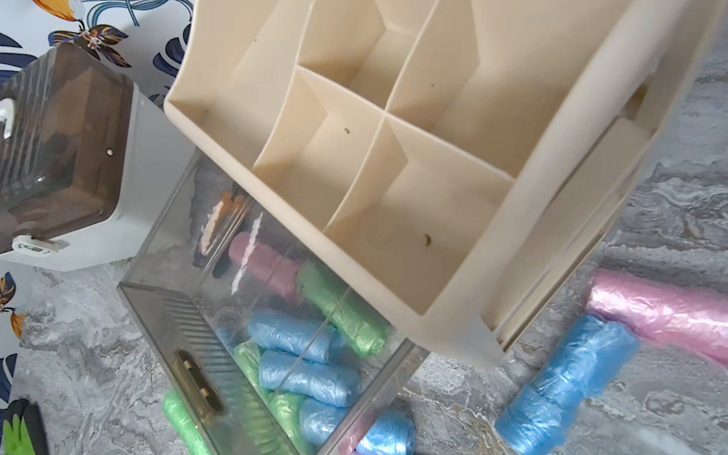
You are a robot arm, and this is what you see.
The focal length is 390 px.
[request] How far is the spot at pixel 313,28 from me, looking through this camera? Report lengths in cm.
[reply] 17.7 cm
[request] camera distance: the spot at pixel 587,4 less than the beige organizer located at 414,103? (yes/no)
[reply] yes
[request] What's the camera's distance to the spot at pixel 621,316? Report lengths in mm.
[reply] 319 mm
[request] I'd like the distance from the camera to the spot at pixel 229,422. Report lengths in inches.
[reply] 8.3 in
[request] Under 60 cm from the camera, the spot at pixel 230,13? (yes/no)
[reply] yes
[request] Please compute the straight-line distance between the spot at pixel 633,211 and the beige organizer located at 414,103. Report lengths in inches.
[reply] 11.3 in
